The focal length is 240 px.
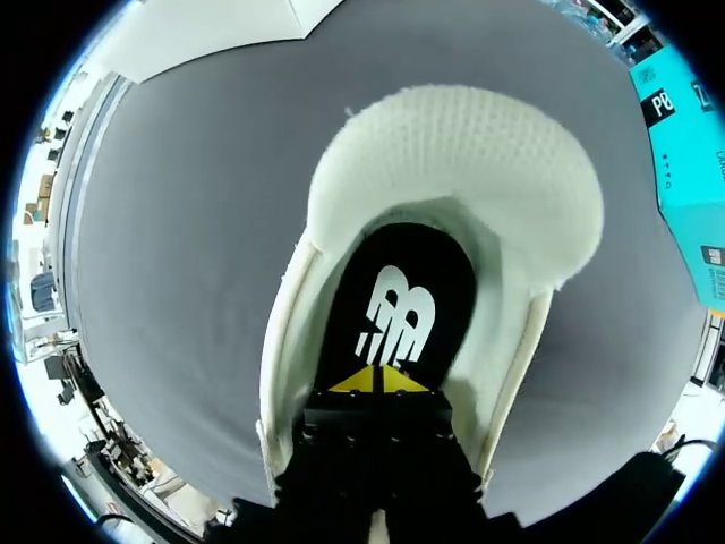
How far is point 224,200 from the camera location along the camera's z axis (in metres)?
0.137

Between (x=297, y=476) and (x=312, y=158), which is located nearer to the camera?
(x=297, y=476)

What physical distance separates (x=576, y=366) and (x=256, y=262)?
258mm

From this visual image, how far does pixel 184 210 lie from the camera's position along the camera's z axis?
14.0 cm

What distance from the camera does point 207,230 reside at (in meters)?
0.141

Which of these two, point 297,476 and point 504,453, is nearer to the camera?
point 297,476

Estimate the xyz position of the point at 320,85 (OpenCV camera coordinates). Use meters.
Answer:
(-0.043, -0.139, 0.125)

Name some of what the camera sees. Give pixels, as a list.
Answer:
- black insole (395, 302)
- tongue (453, 170)

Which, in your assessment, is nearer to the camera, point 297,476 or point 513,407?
point 297,476

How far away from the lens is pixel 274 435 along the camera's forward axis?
0.061m

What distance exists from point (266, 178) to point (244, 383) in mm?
153

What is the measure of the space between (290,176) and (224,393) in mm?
183

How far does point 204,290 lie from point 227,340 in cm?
4.2

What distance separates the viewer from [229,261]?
14.2cm

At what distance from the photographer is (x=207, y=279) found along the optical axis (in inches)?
5.69

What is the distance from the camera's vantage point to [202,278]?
0.145m

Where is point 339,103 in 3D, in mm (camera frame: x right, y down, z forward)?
(-27, -118, 127)

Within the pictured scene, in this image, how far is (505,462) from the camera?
152 millimetres
